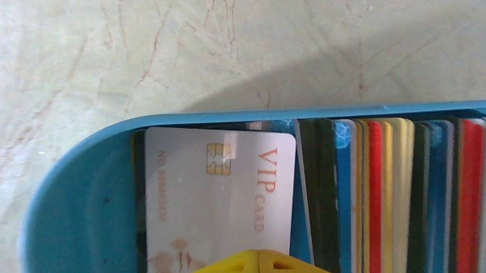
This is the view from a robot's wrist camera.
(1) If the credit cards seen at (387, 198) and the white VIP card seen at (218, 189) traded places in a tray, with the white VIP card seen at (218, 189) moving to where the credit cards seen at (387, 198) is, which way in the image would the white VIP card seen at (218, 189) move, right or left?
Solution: right
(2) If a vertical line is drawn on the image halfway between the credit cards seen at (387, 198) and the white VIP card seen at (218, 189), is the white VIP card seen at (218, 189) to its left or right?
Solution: left
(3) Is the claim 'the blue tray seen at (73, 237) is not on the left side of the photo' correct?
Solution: no
